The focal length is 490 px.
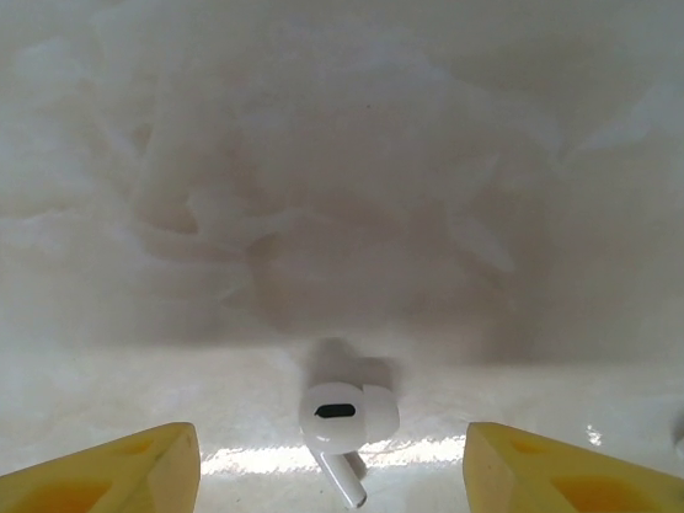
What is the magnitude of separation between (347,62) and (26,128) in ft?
0.233

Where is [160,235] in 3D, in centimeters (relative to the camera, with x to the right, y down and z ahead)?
(-4.1, -0.5, 10.7)

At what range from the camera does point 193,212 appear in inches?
4.17

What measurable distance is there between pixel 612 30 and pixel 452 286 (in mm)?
59

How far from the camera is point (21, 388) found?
117mm

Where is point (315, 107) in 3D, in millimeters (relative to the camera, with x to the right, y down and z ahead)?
(-6, -31, 100)

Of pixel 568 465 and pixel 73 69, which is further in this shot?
pixel 73 69

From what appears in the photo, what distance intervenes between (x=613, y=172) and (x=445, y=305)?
44mm

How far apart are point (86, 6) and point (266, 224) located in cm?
5.8

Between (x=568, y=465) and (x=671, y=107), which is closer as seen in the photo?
(x=568, y=465)

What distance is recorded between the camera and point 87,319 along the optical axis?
11.2 cm

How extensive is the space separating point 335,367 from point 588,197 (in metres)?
0.066

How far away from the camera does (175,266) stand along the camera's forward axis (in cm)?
10.9

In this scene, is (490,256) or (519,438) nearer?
(519,438)

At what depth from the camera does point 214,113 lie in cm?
10.1

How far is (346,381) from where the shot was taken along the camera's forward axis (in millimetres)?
113

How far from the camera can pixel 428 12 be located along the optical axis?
0.096 m

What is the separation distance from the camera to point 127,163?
0.104 meters

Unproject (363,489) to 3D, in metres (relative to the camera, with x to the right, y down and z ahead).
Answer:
(0.005, 0.055, 0.114)

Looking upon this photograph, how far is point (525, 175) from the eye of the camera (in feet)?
0.334

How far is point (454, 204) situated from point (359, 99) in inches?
1.17
